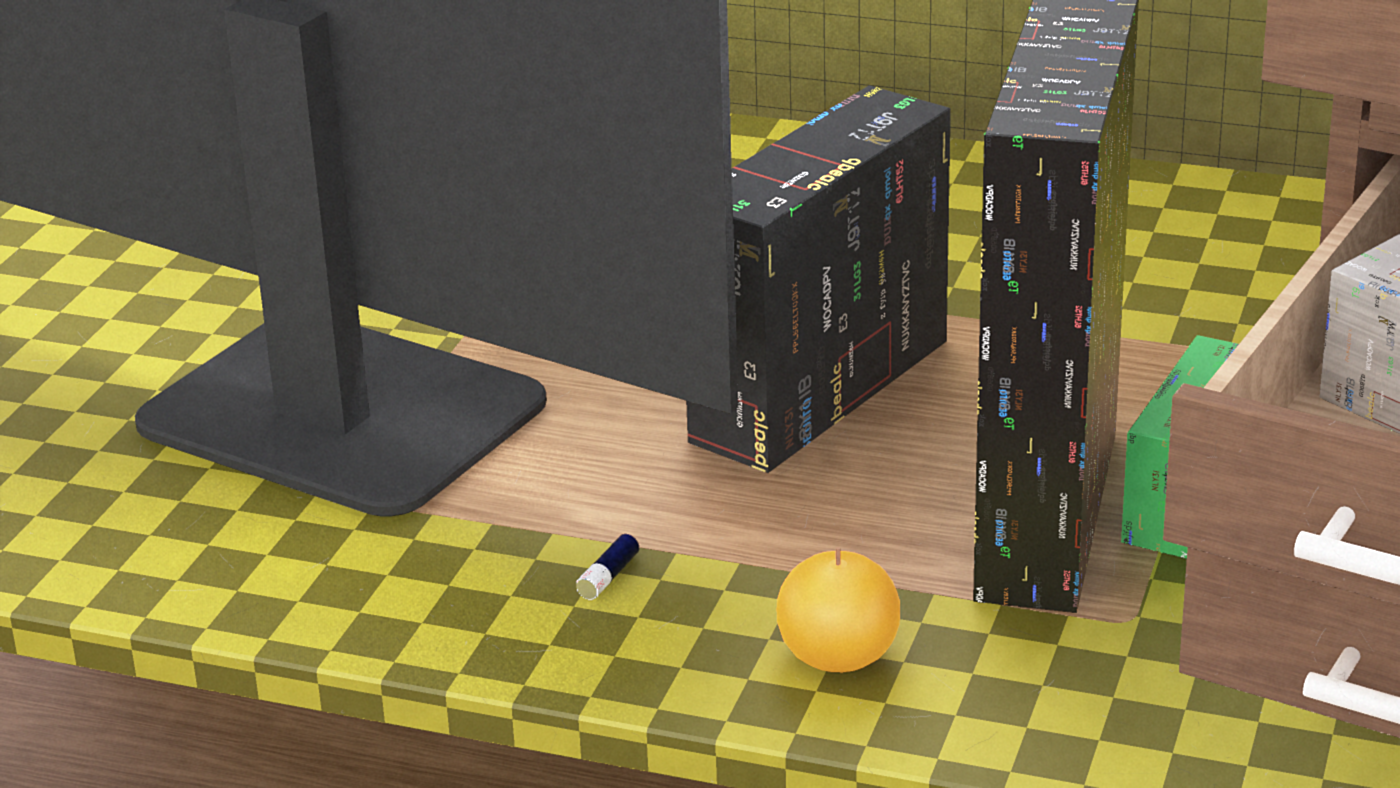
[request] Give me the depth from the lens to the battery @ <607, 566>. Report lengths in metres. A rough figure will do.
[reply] about 1.6 m
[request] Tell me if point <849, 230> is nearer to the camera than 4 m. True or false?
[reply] true
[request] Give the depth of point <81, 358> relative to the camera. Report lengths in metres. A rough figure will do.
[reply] about 1.8 m
